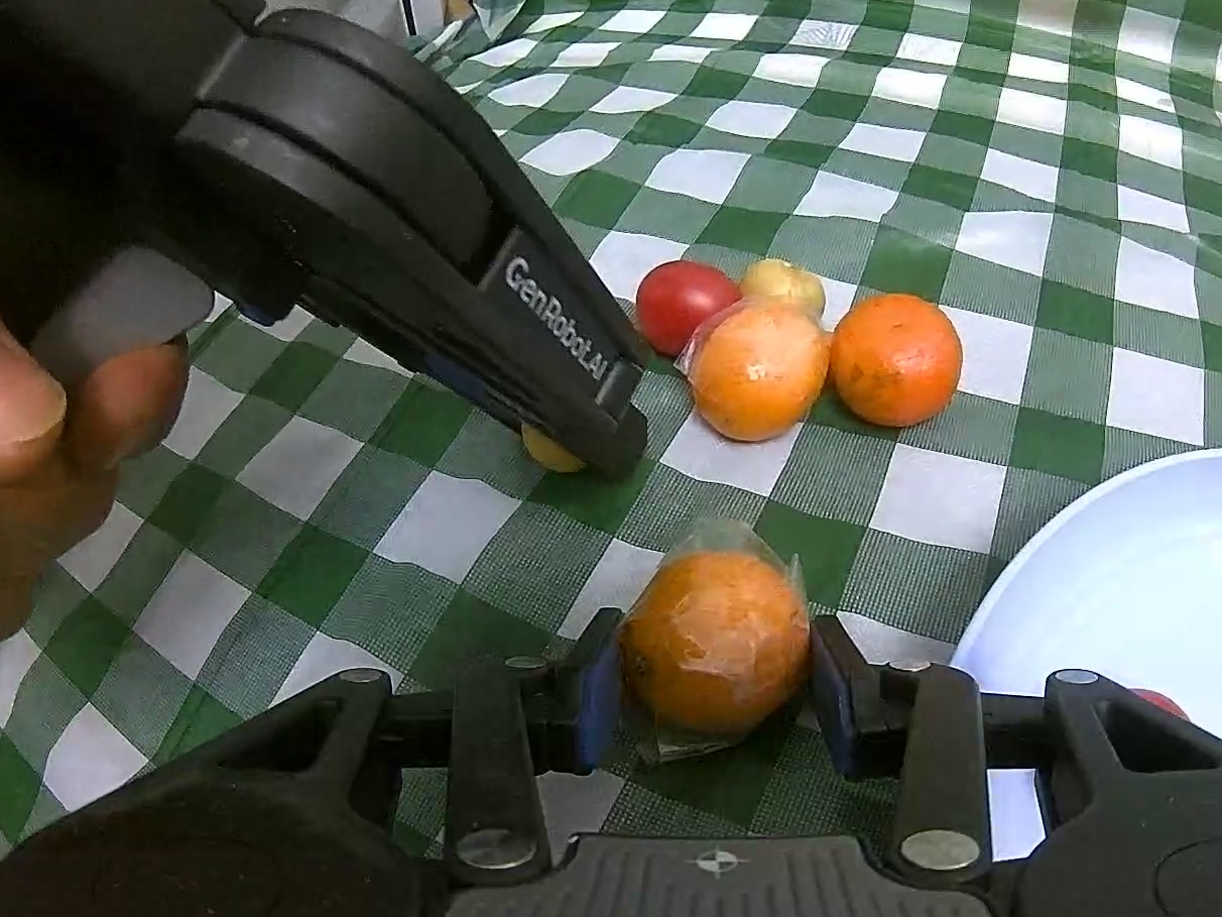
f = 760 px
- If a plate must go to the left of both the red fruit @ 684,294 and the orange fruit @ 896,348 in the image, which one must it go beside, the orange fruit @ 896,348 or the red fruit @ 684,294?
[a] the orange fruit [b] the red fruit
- b
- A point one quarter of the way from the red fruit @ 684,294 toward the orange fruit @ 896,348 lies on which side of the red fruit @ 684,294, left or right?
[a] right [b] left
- a
